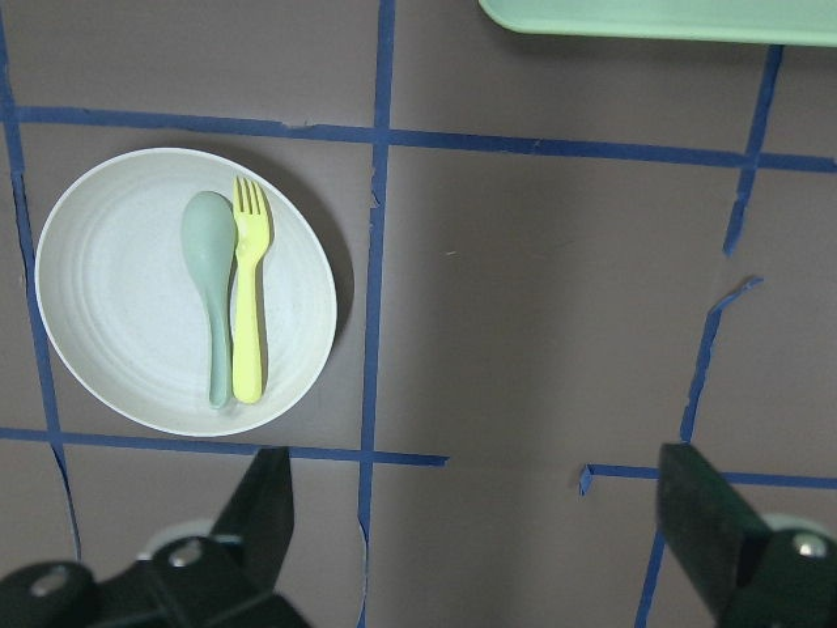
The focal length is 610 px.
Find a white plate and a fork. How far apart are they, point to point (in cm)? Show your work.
White plate: at (120, 306), depth ≈ 42.8 cm
Fork: at (251, 209), depth ≈ 39.7 cm
Difference in the image plane ≈ 11.8 cm
Depth difference = 42.8 − 39.7 = 3.1 cm
Distance = √(difference in the image plane² + depth difference²) = √(11.8² + 3.1²) = 12.2 cm
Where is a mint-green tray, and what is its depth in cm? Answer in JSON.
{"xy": [806, 22], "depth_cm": 36.5}
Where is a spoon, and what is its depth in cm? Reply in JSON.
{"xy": [207, 228], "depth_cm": 39.8}
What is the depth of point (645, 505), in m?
0.479
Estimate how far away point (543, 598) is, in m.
0.510
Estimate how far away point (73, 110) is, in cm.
39.0
